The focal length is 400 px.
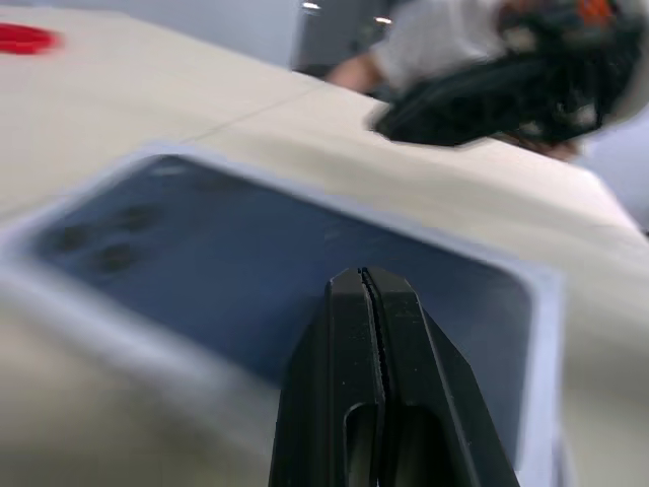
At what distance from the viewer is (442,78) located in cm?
17.1

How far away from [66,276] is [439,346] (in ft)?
0.385

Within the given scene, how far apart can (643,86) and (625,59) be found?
0.056 ft

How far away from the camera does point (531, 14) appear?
0.170 metres

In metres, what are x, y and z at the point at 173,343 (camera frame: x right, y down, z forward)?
(-0.042, 0.027, 0.108)

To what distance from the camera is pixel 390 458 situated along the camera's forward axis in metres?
0.060

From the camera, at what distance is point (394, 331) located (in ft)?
0.218

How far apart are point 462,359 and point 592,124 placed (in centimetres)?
16.8

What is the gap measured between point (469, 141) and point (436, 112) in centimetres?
2.3

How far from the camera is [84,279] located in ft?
0.405

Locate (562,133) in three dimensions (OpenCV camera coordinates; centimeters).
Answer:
(10.8, -5.1, 17.9)

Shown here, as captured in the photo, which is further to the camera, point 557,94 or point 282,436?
point 557,94

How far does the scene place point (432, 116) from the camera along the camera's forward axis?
0.558 ft

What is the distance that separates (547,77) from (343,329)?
16.2cm

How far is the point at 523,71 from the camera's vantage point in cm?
16.5

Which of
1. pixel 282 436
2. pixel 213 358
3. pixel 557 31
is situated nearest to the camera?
pixel 282 436

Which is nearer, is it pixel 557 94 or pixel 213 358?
pixel 213 358

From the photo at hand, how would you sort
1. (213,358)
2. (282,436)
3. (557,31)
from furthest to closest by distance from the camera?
(557,31) > (213,358) > (282,436)

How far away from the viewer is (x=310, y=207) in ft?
0.537

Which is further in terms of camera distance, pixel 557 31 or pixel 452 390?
pixel 557 31

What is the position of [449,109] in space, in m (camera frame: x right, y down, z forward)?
(0.053, -0.058, 0.169)

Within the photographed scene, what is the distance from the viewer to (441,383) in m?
0.060
